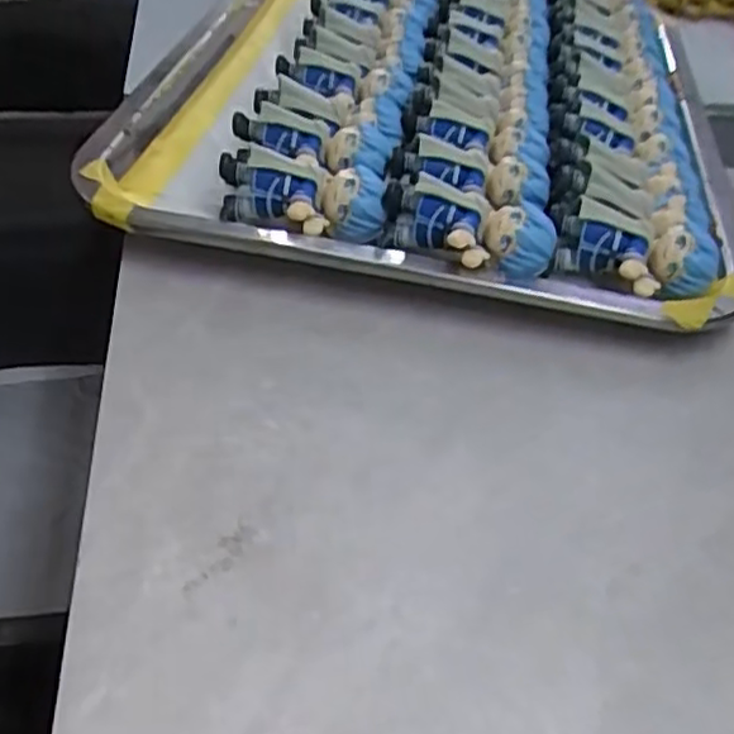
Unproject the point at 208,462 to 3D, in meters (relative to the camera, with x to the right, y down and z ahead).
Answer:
(-0.046, 0.028, 0.229)

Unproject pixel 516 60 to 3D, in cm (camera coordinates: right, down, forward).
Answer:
(7.5, -15.3, 40.6)

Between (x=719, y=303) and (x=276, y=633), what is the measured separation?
7.79 inches

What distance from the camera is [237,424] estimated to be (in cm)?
24.3

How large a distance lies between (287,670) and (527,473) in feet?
0.313

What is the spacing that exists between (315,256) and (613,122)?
171mm

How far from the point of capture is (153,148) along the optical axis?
342mm

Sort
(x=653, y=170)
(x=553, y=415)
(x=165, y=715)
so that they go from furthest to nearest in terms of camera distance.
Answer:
(x=653, y=170) > (x=553, y=415) > (x=165, y=715)

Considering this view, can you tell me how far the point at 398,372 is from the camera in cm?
26.7

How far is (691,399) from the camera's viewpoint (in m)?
0.273

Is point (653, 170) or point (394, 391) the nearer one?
point (394, 391)

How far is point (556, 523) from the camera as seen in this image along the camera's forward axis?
0.225 metres

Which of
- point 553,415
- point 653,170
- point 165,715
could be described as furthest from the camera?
point 653,170

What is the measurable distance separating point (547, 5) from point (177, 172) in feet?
0.880

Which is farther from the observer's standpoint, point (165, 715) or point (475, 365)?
point (475, 365)

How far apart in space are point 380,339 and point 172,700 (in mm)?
142

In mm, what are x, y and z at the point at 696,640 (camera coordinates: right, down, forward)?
(84, 70, 199)

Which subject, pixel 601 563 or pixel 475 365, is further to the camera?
pixel 475 365

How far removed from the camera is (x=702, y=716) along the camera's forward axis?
0.184 meters

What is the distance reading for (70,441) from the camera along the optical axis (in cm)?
74.1

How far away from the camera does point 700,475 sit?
0.805 feet

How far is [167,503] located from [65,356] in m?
0.624

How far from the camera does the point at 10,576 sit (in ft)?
2.202
